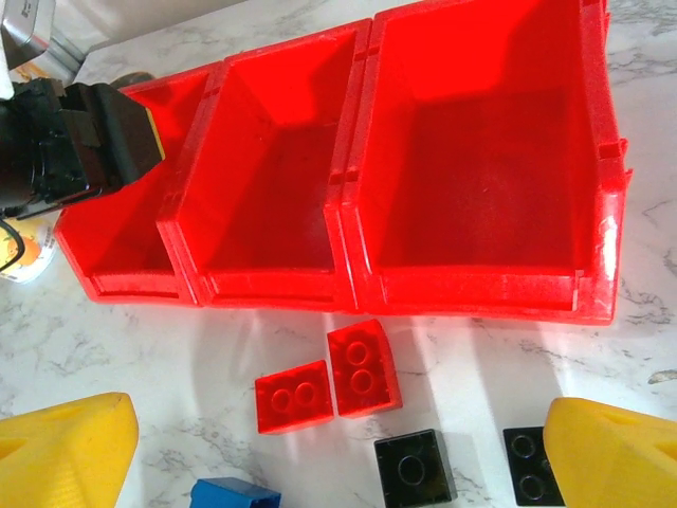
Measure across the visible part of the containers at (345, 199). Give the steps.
True size ≈ 18.3 cm
Endpoints: (340, 312), (354, 22)
Size in pixels = √((354 - 340)² + (312 - 22)²) = 290 px
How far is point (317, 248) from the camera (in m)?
0.300
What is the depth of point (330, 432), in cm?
24.5
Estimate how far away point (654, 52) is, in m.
0.258
